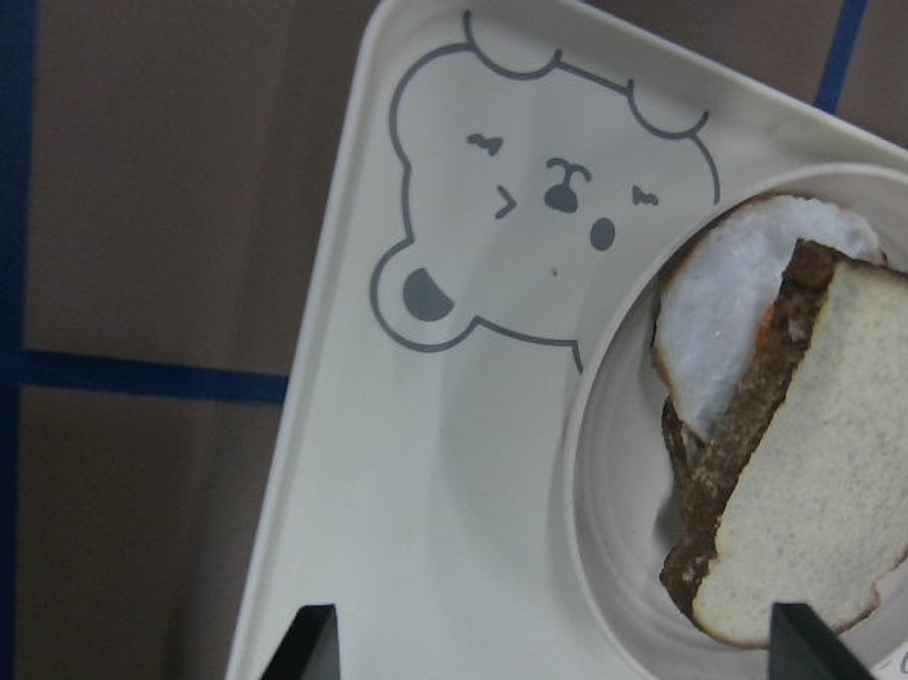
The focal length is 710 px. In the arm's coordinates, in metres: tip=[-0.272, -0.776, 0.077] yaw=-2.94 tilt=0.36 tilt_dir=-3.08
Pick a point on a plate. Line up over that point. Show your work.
Plate: at (621, 506)
Where the gripper would land: (445, 505)
Offset right in the image: about 0.065 m
Offset up in the image: about -0.009 m
Image right, in the arm's axes = (cos(yaw), sin(yaw)) = (cos(-2.94), sin(-2.94)) = (-0.980, -0.200)
Image up, in the arm's axes = (-sin(yaw), cos(yaw)) = (0.200, -0.980)
Move = offset right * image right + offset up * image up = 0.065 * (-0.980, -0.200) + (-0.009) * (0.200, -0.980) = (-0.066, -0.004) m
New position = tip + move = (-0.272, -0.776) + (-0.066, -0.004) = (-0.338, -0.780) m
Length of the move = sqrt((-0.066)^2 + (-0.004)^2) = 0.066 m
Lined up already (within 0.02 m)? 0.066 >= 0.02, so no
